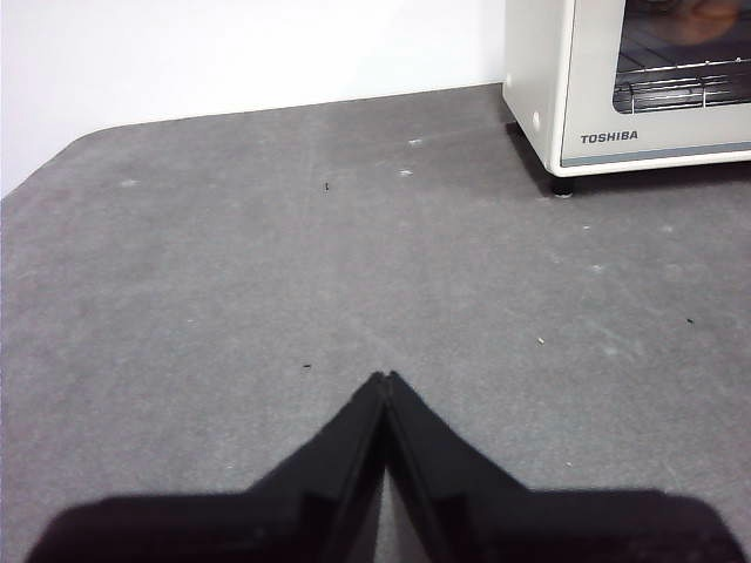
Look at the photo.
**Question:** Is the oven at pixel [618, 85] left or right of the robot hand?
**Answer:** right

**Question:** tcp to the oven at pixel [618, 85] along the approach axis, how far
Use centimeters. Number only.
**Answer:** 29.3

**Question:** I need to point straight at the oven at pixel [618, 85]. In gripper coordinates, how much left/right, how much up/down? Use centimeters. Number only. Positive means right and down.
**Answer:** [16.2, -6.9]

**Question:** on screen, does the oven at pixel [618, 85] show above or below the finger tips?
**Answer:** above

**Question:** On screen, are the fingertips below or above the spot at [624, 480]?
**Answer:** above

